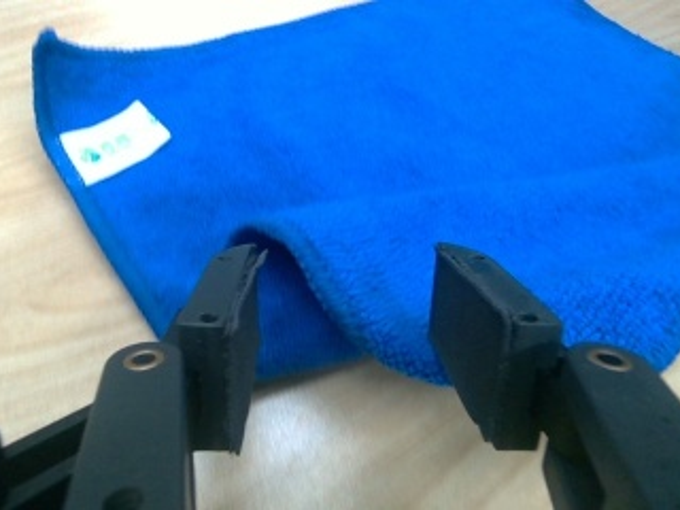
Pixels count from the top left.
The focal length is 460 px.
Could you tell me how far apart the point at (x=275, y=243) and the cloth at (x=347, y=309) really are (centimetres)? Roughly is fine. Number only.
3
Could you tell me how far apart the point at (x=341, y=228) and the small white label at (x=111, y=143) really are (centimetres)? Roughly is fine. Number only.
9
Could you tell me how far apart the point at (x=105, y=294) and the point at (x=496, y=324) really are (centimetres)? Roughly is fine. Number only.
11
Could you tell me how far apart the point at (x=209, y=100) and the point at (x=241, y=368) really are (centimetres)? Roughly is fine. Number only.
14
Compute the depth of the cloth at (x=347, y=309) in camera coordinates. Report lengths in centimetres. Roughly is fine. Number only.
11
